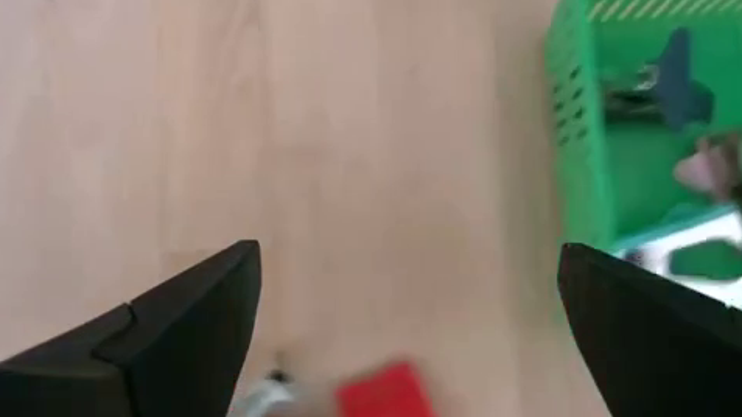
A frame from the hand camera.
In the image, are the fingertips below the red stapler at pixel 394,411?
no
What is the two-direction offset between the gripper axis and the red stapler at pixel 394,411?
left by 0.001 m / down by 0.101 m
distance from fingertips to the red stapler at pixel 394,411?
0.117 m
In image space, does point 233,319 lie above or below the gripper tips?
below
